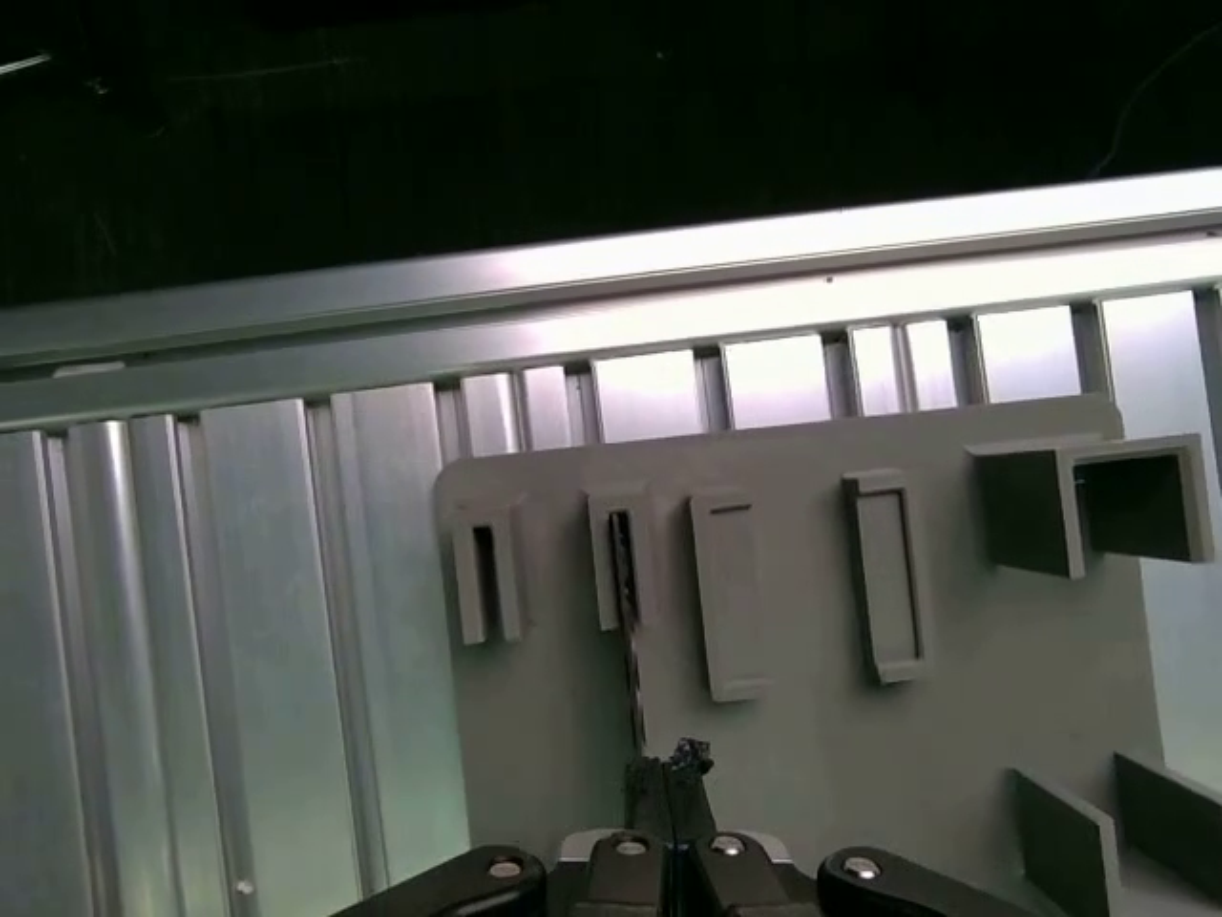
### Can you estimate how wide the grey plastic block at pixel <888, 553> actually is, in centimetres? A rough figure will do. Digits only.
2

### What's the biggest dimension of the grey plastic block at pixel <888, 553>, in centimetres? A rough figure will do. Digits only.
6

